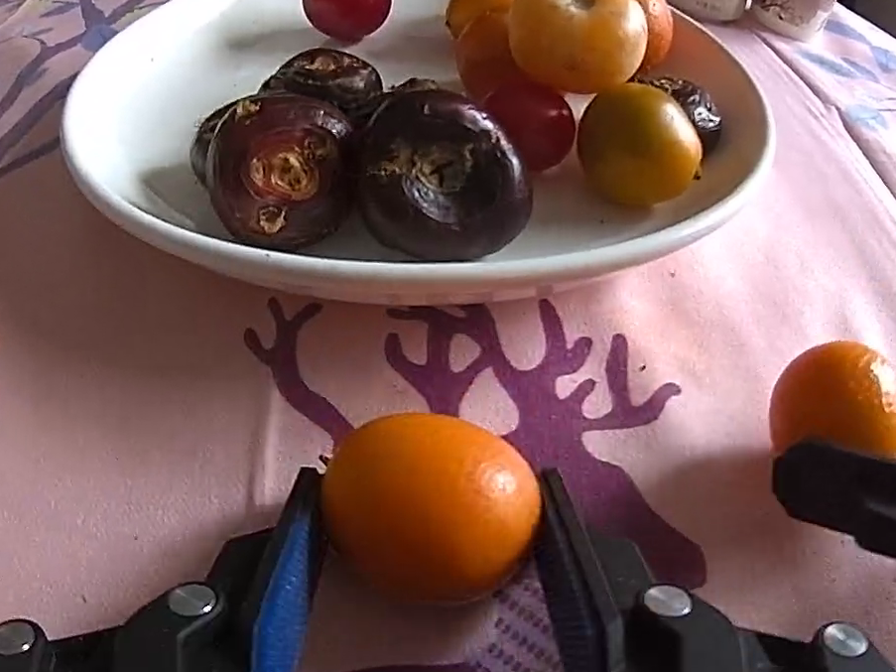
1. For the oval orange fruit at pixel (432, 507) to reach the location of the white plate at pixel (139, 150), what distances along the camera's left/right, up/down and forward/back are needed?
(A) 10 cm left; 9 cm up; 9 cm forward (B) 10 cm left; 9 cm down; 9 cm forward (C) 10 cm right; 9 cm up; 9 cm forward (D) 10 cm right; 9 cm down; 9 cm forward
(A)
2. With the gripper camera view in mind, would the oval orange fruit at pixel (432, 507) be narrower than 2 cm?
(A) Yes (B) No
(B)
